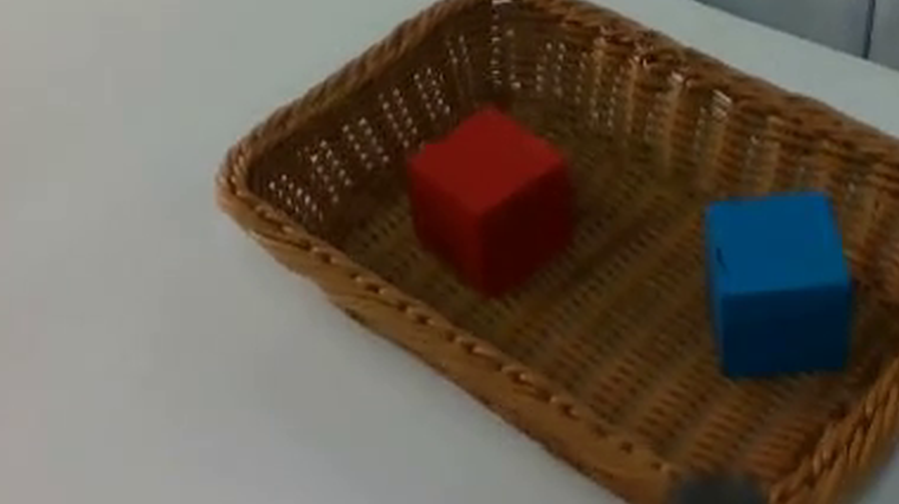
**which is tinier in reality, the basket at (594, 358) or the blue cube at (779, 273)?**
The blue cube.

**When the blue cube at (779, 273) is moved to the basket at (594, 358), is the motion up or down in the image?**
Down.

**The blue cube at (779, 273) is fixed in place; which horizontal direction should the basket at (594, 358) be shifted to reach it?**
Right.

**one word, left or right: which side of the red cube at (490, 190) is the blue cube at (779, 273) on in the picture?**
Right.

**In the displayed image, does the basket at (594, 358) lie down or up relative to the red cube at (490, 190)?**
Down.

